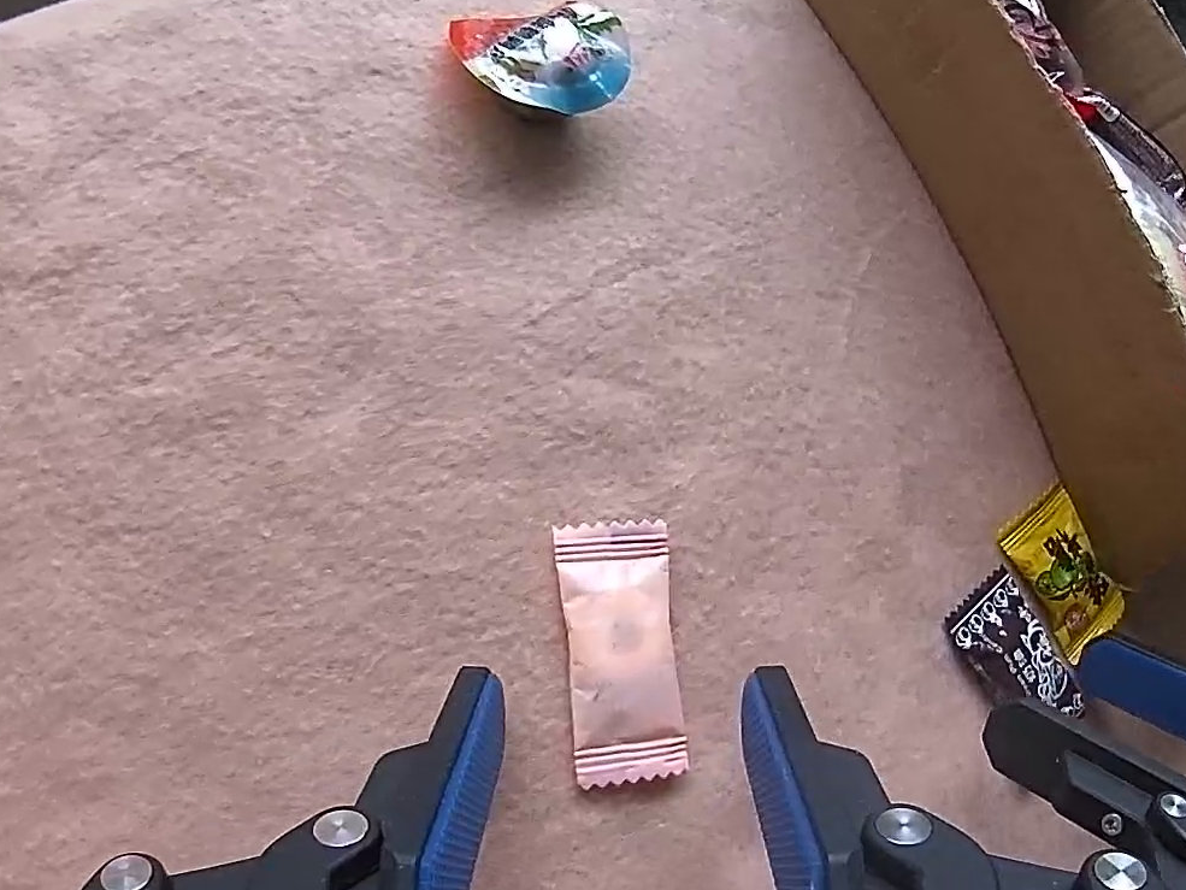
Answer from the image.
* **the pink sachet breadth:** 20 mm
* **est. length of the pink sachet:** 50 mm
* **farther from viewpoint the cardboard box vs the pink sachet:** The cardboard box
